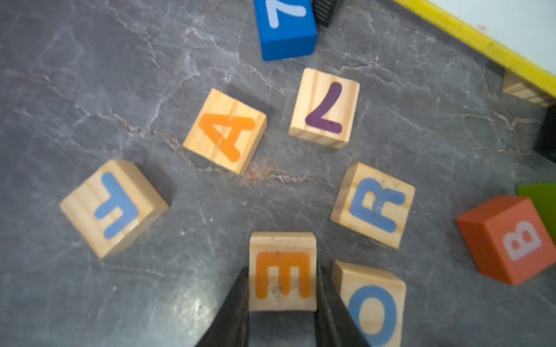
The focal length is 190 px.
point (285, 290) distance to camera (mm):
83
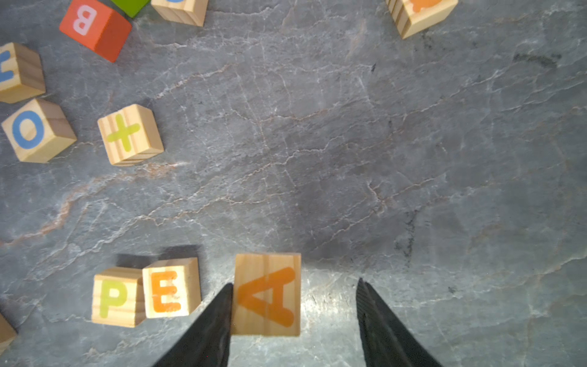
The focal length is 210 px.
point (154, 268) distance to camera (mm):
131
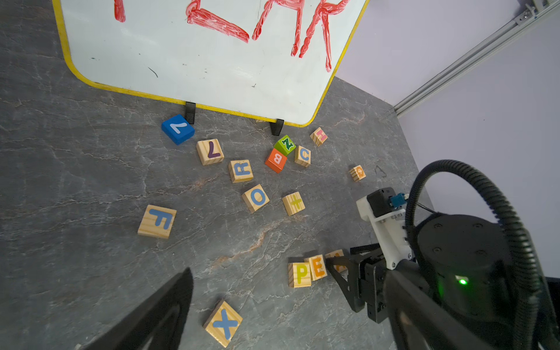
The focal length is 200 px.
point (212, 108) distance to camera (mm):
309
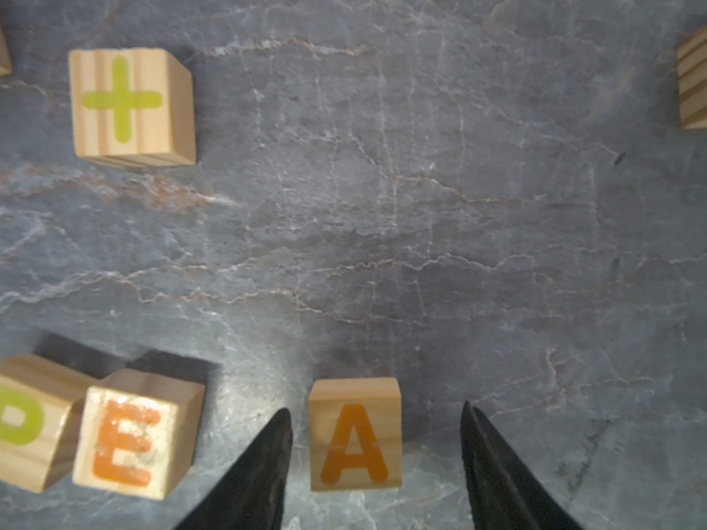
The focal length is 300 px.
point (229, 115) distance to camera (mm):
107
